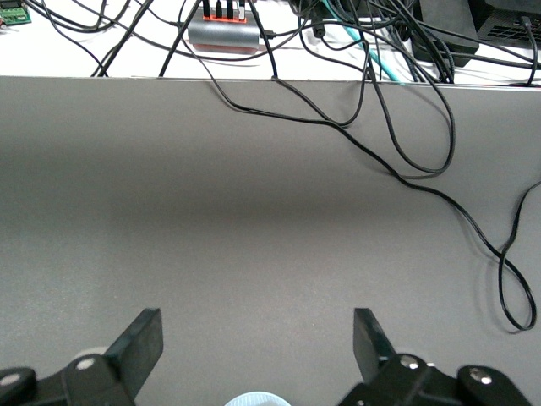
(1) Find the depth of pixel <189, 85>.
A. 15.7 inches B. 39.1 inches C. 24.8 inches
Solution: A
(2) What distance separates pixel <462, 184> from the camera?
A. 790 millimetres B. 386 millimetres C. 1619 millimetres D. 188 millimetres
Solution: B
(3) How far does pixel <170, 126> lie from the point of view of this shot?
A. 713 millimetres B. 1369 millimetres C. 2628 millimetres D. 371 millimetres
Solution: D
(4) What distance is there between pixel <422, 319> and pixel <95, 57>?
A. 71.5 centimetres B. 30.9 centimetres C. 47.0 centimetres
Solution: C
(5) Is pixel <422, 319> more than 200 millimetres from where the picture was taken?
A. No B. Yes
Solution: B
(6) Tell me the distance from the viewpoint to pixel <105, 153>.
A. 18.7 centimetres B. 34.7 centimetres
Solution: B
